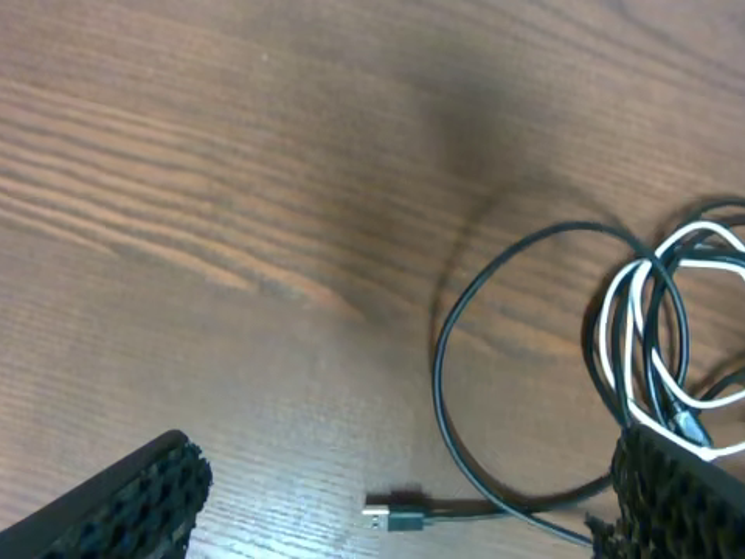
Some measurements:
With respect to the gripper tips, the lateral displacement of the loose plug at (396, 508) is 5 mm left.
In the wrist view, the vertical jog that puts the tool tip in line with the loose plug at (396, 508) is 138 mm down.
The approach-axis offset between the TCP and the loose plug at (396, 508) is 103 mm.
